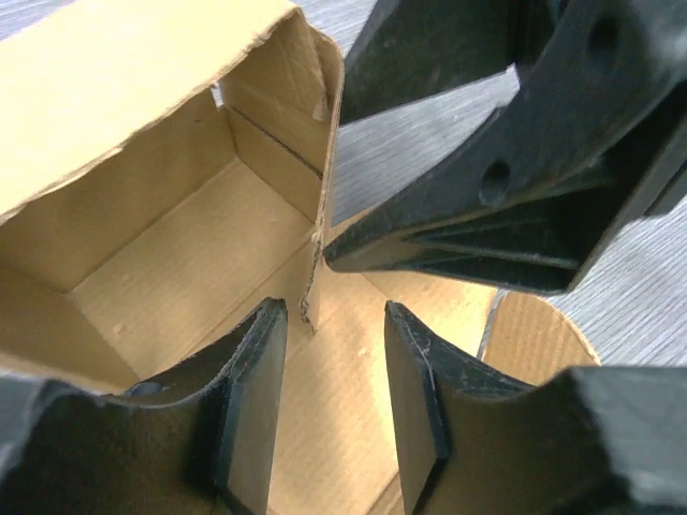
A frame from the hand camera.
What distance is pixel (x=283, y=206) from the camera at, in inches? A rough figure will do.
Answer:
8 inches, roughly.
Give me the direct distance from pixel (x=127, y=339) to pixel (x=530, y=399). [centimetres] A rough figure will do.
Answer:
~18 centimetres
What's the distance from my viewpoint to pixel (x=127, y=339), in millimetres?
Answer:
It's about 182 millimetres away.
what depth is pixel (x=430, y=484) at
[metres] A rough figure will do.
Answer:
It's 0.08 metres away.
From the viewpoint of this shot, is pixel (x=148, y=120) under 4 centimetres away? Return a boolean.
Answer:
false
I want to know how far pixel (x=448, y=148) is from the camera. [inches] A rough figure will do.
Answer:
It's roughly 9 inches from the lens.
